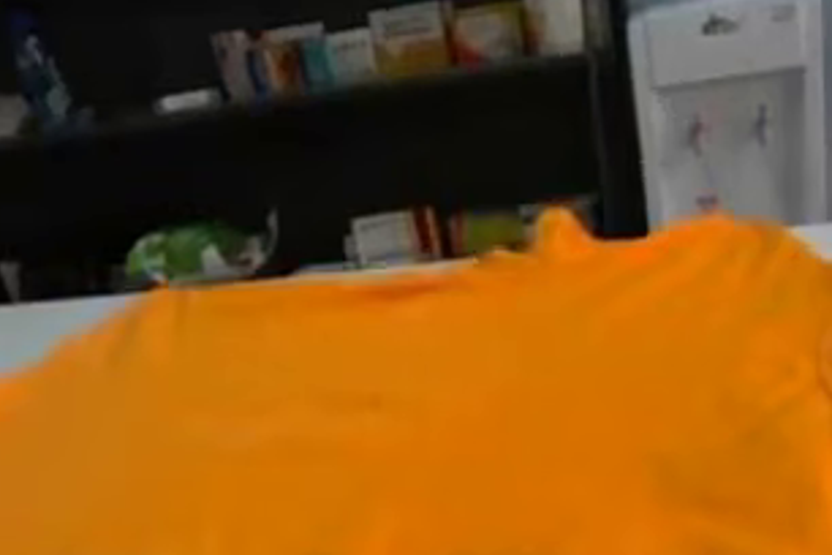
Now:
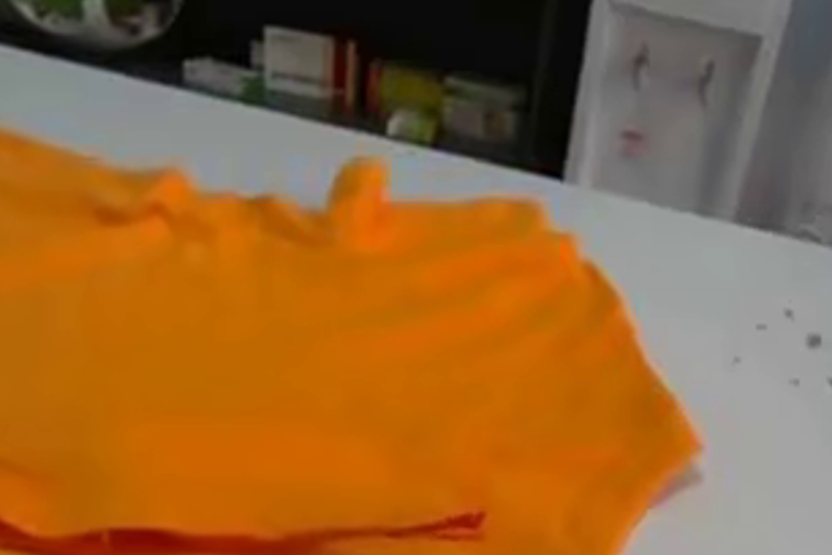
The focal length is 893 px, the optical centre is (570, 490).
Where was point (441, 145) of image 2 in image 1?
hidden
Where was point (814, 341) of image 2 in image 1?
out of view
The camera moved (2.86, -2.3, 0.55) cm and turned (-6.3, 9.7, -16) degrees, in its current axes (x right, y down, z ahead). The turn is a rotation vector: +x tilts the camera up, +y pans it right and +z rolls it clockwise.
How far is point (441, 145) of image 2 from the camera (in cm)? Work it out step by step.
Match in image 1: hidden, so can't triangulate
Depth ≈ 167.6 cm
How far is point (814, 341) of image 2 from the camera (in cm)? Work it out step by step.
Match in image 1: out of view, so can't triangulate
Depth ≈ 47.7 cm
